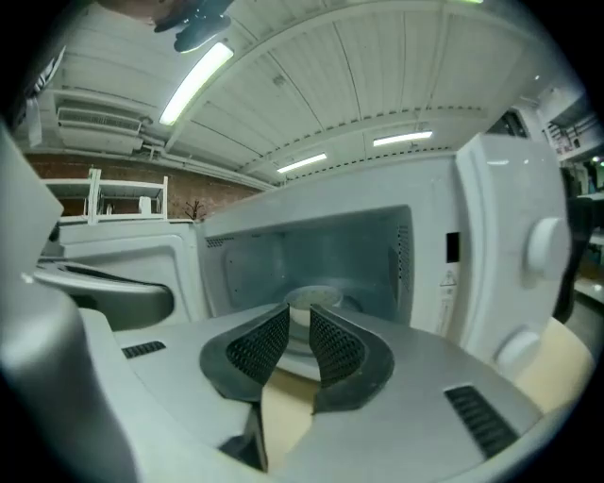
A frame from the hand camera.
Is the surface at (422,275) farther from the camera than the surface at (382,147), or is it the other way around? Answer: the surface at (382,147)
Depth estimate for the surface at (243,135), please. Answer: 2.28 metres
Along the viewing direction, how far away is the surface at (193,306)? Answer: 0.20 metres
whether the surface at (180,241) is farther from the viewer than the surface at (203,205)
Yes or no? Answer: no
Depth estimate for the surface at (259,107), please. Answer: 1.69 metres
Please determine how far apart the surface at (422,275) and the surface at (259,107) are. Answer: 2.67 metres
